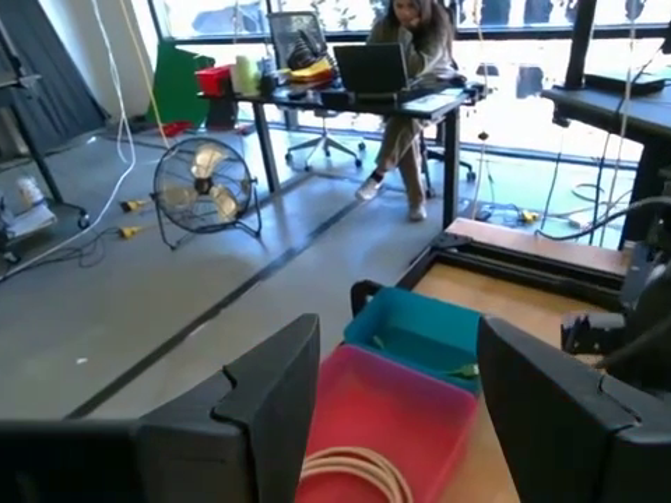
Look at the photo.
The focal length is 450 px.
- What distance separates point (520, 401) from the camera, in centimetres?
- 8.1 cm
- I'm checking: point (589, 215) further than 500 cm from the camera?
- no
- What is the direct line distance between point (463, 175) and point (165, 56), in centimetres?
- 329.0 cm
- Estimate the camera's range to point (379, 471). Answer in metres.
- 0.479 m
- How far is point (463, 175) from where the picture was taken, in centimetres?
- 314.3 cm
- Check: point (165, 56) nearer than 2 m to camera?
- no
